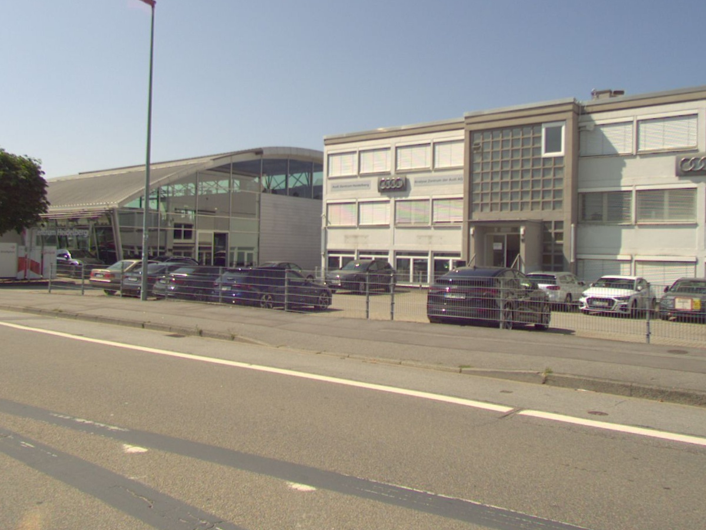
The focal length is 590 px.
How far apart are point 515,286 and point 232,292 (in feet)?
25.6

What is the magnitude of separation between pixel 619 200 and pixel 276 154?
2469 cm

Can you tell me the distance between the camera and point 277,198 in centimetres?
4547

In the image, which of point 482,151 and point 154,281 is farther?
point 482,151

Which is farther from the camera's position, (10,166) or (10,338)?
(10,166)

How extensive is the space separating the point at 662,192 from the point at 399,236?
13.1 meters

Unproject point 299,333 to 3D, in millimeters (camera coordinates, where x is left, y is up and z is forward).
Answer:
(1118, -1350, 12118)

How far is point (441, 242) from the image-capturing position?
32224mm

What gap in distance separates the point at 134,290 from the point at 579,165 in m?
20.7

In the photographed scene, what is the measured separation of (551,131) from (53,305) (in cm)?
2437

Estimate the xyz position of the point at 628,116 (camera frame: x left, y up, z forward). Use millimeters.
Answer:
(-12225, 6432, 26839)

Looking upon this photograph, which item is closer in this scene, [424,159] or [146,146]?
[146,146]

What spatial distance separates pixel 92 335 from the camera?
38.7 ft

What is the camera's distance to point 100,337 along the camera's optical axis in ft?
38.7

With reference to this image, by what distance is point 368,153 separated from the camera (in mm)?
35000

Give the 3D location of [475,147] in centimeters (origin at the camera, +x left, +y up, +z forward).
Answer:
(-620, 585, 3030)

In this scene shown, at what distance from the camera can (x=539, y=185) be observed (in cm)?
3417

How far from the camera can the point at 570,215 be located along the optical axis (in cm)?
2740

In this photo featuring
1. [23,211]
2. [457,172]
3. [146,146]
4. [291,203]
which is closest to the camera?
[146,146]

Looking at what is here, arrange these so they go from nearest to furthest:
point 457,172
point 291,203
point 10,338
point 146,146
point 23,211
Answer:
point 10,338 < point 146,146 < point 23,211 < point 457,172 < point 291,203

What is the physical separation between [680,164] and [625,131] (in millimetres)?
2724

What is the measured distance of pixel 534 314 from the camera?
11.2 meters

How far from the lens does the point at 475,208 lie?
3084 centimetres
